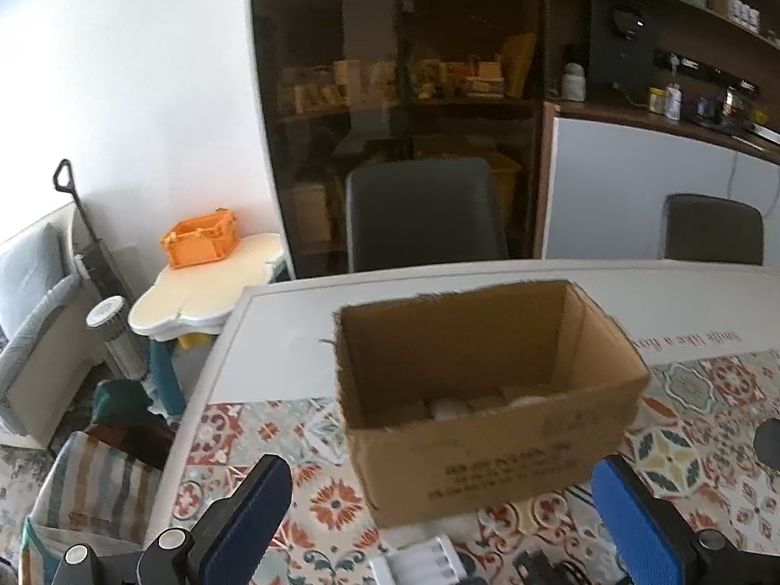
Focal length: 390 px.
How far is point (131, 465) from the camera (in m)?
0.391
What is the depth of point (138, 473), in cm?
39.8
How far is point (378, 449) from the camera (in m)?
0.250
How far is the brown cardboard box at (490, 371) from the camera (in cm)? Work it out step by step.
Real size ≈ 20.0 cm
Endpoints: (476, 290), (513, 500)
Size in pixels = √((513 − 476)² + (500 − 290)²) = 213 px
Depth = focal length × real size ÷ size in pixels = 390 × 20.0 ÷ 213 = 36.6 cm
